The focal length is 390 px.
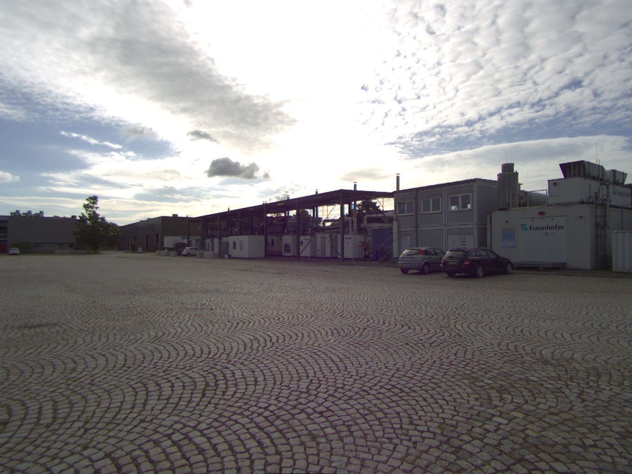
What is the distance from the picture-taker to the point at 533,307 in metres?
8.47

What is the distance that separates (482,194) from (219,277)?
19663mm

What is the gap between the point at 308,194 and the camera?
43386mm

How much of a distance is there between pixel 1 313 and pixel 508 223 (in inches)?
1004

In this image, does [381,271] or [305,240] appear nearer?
[381,271]

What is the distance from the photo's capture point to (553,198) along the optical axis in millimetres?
23021

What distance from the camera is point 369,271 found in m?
22.7

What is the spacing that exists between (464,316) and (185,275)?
1415 cm

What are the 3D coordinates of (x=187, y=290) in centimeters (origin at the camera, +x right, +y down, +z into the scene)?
(-395, 156, 1181)

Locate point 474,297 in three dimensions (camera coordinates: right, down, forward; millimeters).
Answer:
(4130, 1509, 10214)

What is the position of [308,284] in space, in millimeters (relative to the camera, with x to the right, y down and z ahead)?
(-284, 1610, 13655)

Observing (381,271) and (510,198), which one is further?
(510,198)

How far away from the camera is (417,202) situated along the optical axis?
30.7 meters

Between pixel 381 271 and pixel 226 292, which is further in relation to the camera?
pixel 381 271

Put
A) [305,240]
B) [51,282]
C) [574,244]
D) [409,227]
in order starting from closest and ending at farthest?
[51,282]
[574,244]
[409,227]
[305,240]

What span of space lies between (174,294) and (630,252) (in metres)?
22.0

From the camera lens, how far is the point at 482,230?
90.0ft

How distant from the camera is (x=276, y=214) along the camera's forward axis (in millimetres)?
56941

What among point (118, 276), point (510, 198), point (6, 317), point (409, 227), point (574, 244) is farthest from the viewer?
point (409, 227)

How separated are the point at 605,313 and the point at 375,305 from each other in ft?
15.3

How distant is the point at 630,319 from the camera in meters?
7.41

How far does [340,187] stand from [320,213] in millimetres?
15584

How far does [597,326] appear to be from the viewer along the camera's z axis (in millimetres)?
6844
